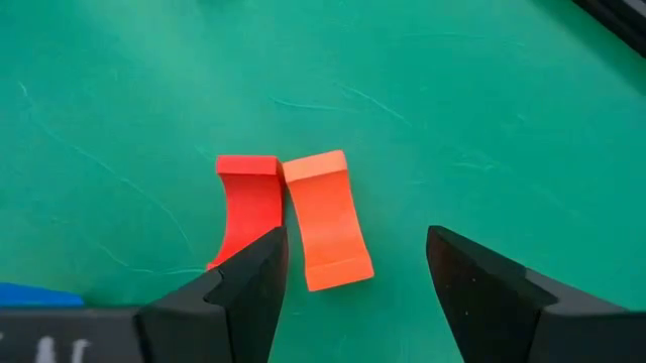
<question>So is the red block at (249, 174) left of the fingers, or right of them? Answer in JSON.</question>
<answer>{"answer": "left"}</answer>
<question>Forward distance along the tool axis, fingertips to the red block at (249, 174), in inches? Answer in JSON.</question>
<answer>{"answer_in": 2.4}</answer>
